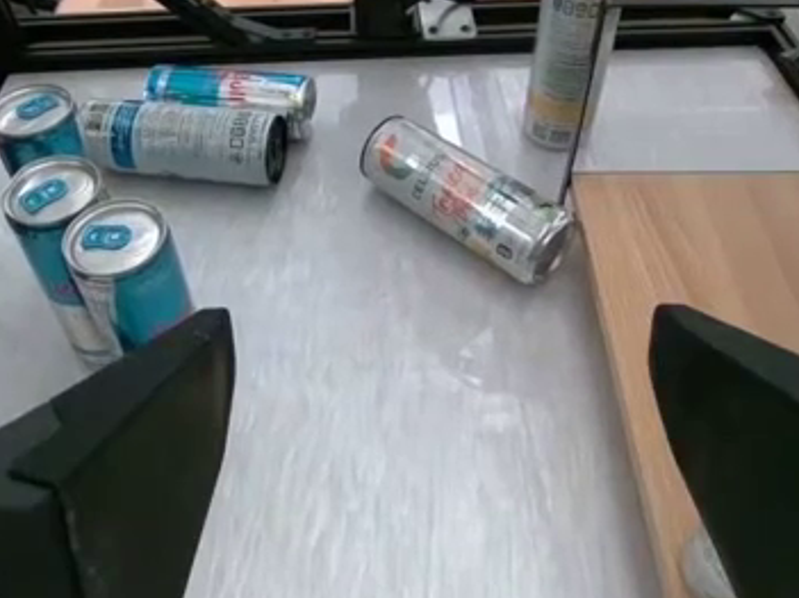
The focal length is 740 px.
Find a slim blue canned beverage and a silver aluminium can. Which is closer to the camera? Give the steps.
Slim blue canned beverage: at (119, 253), depth ≈ 36.3 cm
Silver aluminium can: at (144, 137), depth ≈ 55.2 cm
Depths: 36.3 < 55.2
Closer to the camera: slim blue canned beverage
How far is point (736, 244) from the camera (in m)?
0.47
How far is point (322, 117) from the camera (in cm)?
64.2
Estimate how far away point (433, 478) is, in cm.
41.8
